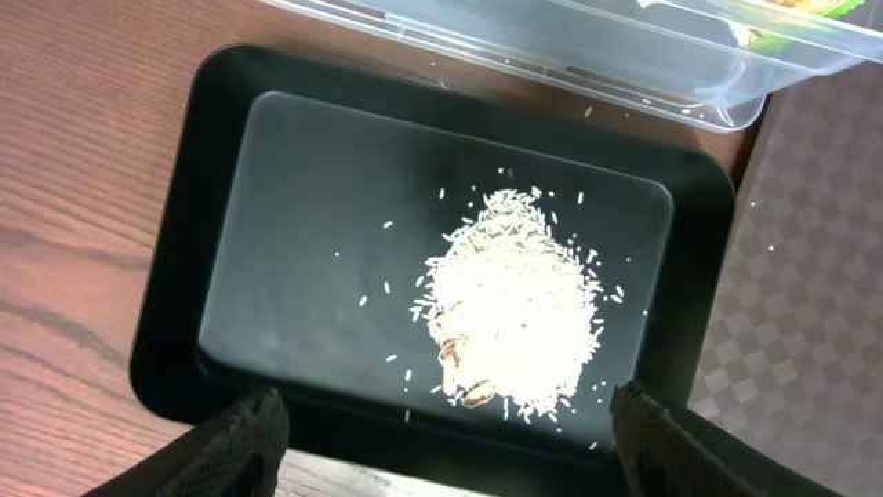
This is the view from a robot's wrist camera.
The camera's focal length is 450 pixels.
Forward distance along the gripper's axis, fingertips to the black tub at (326, 149)? Answer in centimeters.

About 18.0 cm along the axis.

Q: in the end effector's frame, how should the end effector translate to align with the black tub at (326, 149)? Answer in centimeters.

6.6 cm left and 1.2 cm up, roughly.

